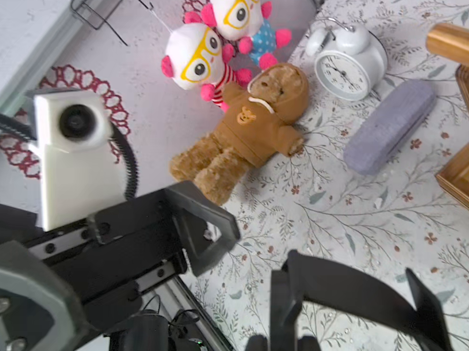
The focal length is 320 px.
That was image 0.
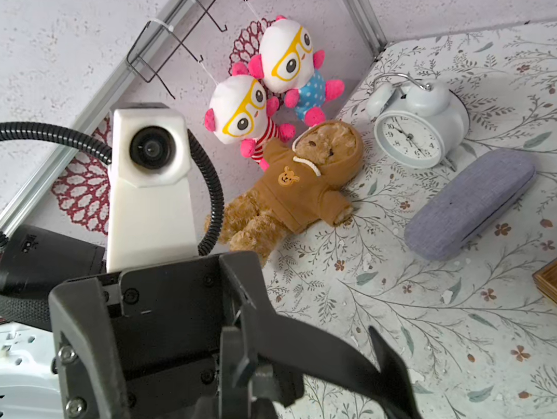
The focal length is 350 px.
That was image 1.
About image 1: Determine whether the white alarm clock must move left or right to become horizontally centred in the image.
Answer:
Left
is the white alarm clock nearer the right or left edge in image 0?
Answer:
Right
